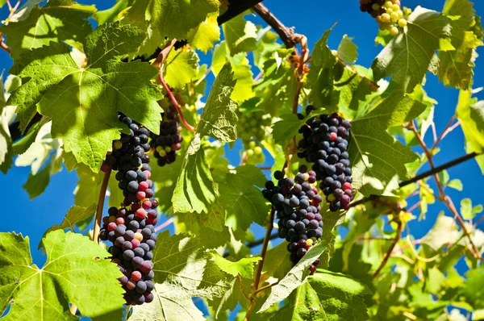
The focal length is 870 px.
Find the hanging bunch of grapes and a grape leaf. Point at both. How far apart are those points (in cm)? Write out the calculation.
Hanging bunch of grapes: at (133, 214), depth: about 87.5 cm
Grape leaf: at (88, 92), depth: about 89.4 cm
Gap across the image: about 13.3 cm
Depth gap = 89.4 - 87.5 = 1.9 cm
Distance = sqrt(gap across the image^2 + depth gap^2) = sqrt(13.3^2 + 1.9^2) = 13.4 cm
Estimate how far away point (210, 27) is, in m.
1.076
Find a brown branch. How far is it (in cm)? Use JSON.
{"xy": [101, 206], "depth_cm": 88.7}
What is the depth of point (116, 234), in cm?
85.2
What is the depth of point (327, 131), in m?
1.056
